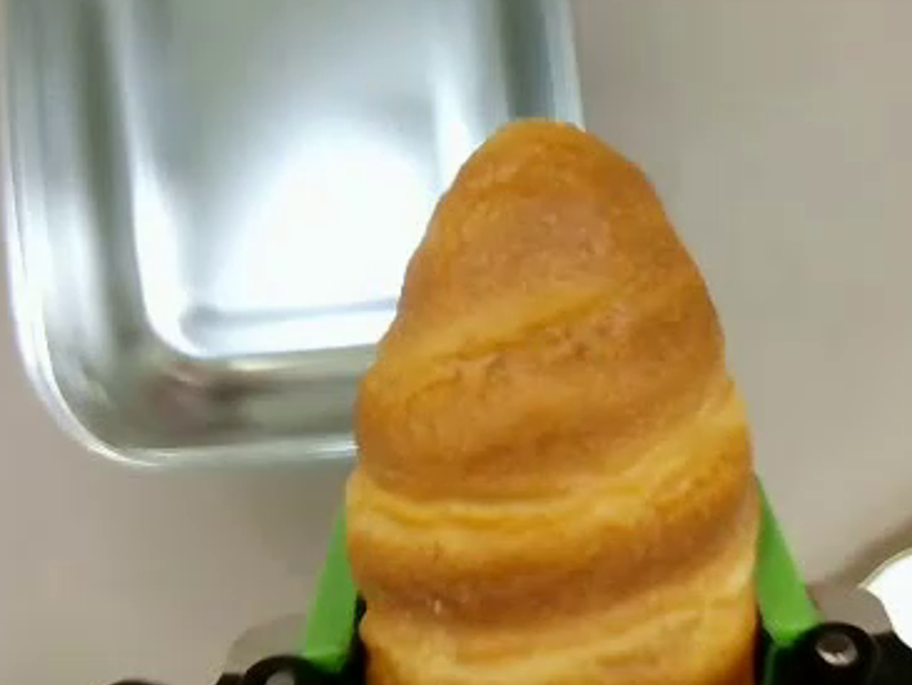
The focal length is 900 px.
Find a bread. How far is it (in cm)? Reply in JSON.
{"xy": [554, 494], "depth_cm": 9.8}
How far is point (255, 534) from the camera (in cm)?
25.2
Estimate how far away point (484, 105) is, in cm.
23.7
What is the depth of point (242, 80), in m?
0.233
